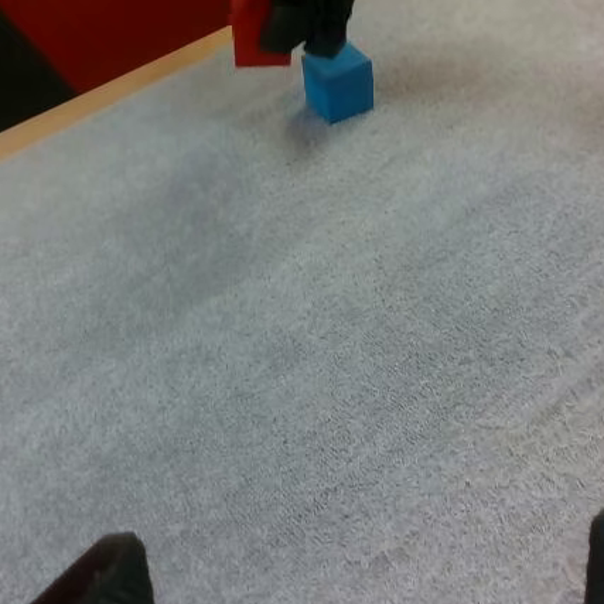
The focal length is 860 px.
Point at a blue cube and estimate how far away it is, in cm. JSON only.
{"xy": [338, 82], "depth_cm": 63.7}
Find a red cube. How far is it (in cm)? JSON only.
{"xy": [251, 0], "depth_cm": 51.9}
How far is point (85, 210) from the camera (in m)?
0.617
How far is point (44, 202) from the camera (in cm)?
62.8
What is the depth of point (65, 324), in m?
0.538
